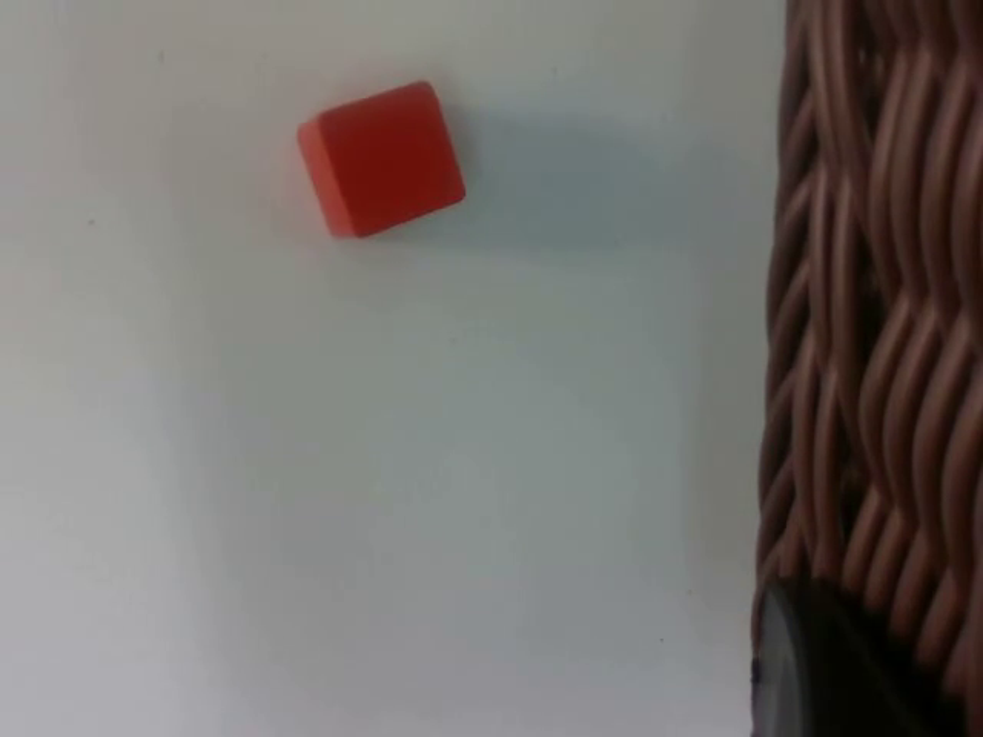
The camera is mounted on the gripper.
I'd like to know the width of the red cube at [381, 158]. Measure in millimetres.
37 mm

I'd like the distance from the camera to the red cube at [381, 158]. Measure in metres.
0.219 m

